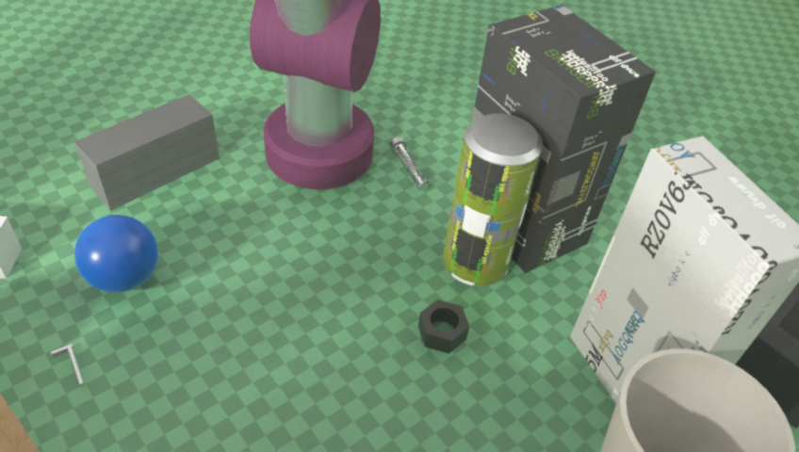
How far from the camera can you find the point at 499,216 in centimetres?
48.4

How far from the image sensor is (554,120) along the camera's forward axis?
1.516 feet

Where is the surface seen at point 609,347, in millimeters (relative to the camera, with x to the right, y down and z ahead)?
(142, 83, 473)

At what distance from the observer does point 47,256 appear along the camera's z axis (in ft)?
1.76

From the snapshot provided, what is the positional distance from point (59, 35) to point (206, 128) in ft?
0.90

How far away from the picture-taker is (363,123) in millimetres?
620

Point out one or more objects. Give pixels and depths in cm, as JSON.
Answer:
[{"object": "hex key", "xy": [73, 362], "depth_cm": 47.1}, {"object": "nut", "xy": [448, 316], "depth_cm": 51.4}]

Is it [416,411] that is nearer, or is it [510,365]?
[416,411]

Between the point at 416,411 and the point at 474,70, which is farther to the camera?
the point at 474,70

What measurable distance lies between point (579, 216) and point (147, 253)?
32.4 cm

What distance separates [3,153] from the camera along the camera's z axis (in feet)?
2.01

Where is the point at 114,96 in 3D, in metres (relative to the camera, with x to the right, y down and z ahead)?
(-0.277, -0.126, 0.678)

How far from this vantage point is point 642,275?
0.42 meters

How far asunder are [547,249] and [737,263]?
209 millimetres

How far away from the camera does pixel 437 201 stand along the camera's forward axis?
1.998 feet

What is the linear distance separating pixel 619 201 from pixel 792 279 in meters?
0.28

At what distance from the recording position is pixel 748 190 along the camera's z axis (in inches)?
14.44

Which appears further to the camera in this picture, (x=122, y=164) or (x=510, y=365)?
(x=122, y=164)
